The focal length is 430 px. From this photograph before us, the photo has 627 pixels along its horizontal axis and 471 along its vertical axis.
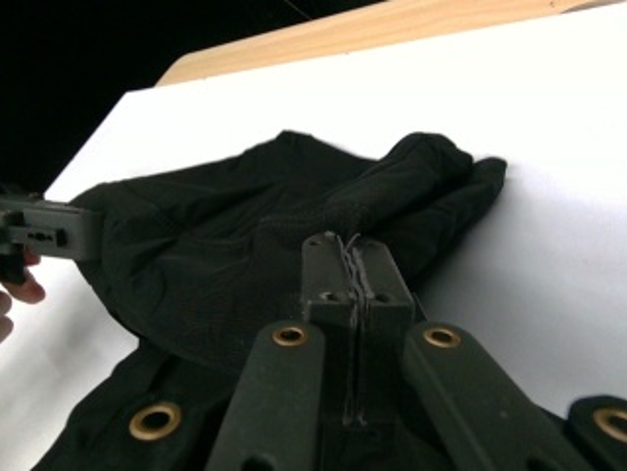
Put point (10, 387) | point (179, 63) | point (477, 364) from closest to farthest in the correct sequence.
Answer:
point (477, 364), point (10, 387), point (179, 63)

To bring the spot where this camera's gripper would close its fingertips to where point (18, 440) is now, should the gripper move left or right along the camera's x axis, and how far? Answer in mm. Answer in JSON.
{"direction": "left", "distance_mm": 193}

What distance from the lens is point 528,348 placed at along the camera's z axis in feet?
0.472

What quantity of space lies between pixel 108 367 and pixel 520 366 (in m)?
0.229

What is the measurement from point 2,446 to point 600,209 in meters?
0.359

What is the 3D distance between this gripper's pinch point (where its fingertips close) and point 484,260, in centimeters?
8.6

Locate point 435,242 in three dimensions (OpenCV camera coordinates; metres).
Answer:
(0.046, 0.003, 0.164)

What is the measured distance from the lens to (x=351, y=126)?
0.269 m

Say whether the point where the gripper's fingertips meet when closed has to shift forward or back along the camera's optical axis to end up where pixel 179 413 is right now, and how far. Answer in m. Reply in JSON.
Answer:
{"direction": "back", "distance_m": 0.061}

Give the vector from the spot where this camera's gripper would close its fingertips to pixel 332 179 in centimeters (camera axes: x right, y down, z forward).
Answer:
(0.6, -3.9, 13.3)

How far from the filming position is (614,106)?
0.180 meters

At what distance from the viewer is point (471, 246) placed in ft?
0.583

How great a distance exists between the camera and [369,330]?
7.7 cm

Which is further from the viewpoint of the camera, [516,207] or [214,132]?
[214,132]

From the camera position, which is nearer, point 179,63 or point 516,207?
point 516,207

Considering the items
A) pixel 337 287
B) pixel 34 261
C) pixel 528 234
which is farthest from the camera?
pixel 34 261

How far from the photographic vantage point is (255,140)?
324 millimetres

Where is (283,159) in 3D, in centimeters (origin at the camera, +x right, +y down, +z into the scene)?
(-2.0, -4.8, 27.3)

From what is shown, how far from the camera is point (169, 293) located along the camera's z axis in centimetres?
17.4

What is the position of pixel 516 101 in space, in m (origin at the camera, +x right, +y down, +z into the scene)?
(0.098, -0.065, 0.210)

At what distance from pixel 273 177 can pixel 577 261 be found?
0.546 feet

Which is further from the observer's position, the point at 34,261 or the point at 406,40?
the point at 406,40

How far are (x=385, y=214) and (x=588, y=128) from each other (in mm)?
101

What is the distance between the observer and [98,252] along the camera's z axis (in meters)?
0.202

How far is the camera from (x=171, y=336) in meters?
0.166

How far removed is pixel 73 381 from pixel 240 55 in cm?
39.8

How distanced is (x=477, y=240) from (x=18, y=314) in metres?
0.402
